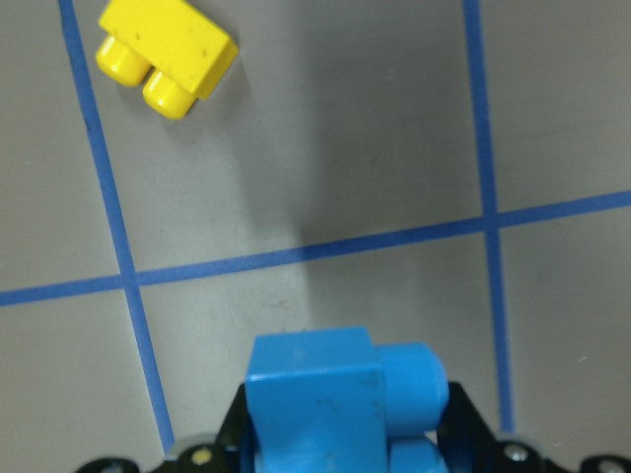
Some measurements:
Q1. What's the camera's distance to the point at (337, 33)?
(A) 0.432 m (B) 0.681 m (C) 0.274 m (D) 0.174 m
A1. C

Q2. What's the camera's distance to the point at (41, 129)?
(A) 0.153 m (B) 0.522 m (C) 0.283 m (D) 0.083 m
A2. C

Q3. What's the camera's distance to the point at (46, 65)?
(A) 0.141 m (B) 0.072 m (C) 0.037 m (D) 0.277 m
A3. D

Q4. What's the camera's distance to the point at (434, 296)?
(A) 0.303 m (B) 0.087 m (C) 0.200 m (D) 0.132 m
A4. A

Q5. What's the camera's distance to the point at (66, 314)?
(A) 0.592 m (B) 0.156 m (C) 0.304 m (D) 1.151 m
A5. C

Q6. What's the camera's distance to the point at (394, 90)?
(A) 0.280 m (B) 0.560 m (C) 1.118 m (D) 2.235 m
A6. A

